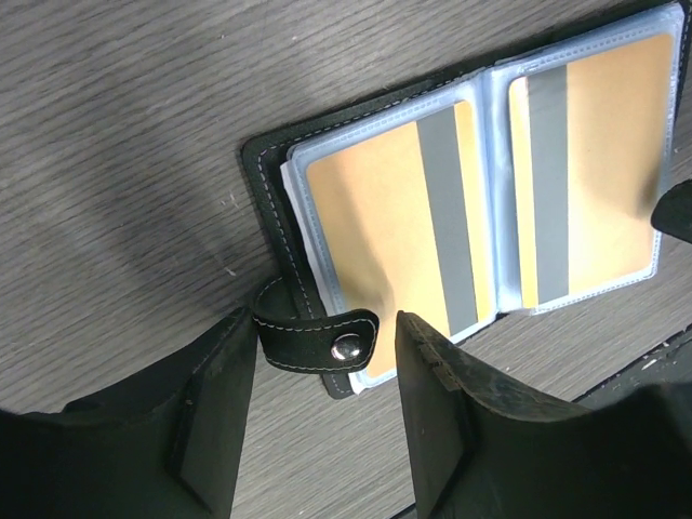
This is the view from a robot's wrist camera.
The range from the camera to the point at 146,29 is 4.1 inches.
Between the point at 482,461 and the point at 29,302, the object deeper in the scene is the point at 29,302.
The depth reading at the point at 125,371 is 5.6 inches.
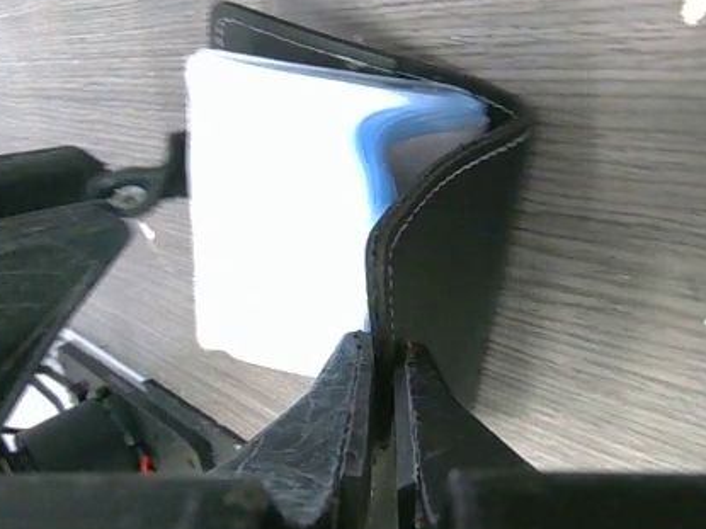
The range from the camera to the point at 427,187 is 5.4 inches.
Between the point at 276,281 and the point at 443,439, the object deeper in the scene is the point at 276,281.
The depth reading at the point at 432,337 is 6.5 inches.
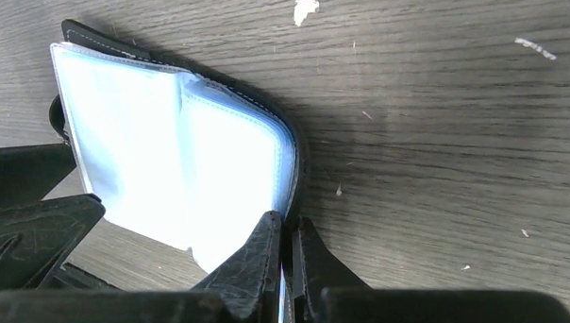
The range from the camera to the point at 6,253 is 7.0 inches.
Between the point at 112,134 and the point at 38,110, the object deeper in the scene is the point at 38,110.
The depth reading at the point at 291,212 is 5.3 inches.
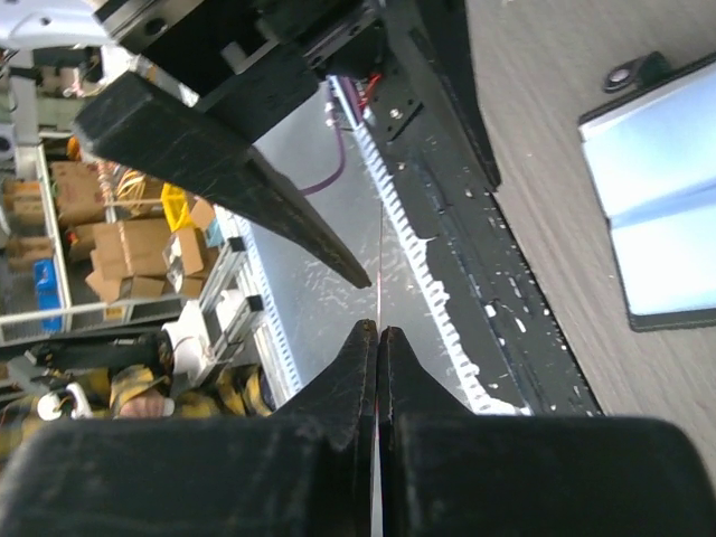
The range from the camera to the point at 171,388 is 42.3 inches.
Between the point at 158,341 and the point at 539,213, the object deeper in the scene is the point at 158,341.
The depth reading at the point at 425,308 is 19.9 inches.
